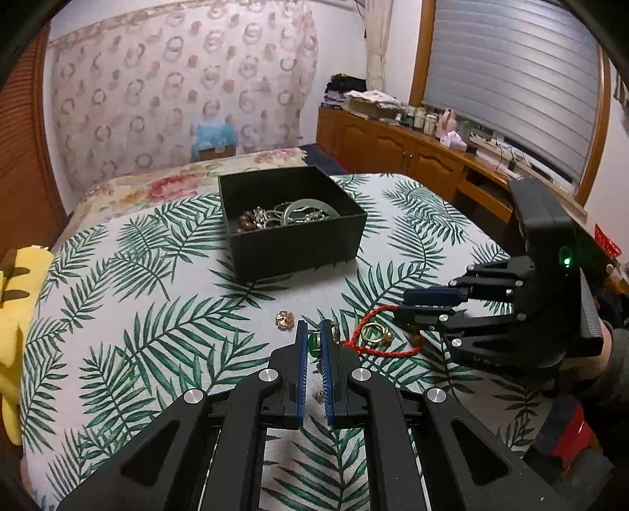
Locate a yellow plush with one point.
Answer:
(12,314)

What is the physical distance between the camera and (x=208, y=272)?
0.735ft

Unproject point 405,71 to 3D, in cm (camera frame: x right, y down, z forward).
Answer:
(77.0, -165.1, 142.7)

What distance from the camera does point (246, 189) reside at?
27.7 cm

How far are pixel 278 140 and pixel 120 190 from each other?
1.482m

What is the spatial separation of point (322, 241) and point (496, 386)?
0.218m

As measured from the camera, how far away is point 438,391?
6.7 centimetres

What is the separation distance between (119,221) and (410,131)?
5.703 ft

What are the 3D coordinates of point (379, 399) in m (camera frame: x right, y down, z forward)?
(0.021, 0.042, 0.067)

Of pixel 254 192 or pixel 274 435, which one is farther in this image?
pixel 254 192

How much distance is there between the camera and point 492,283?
16.3cm

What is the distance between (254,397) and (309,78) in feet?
7.801

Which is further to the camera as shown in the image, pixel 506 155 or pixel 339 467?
pixel 506 155

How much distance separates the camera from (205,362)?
15.9cm

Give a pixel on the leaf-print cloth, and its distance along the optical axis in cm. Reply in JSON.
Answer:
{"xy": [138, 275], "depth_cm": 20.9}

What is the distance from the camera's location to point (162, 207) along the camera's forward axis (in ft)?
0.986

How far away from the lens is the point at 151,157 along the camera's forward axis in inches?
59.21

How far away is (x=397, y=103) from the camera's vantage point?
1.440m

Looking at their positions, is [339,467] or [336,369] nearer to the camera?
[336,369]

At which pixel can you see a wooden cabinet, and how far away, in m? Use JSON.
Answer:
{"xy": [407, 148], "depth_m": 1.330}
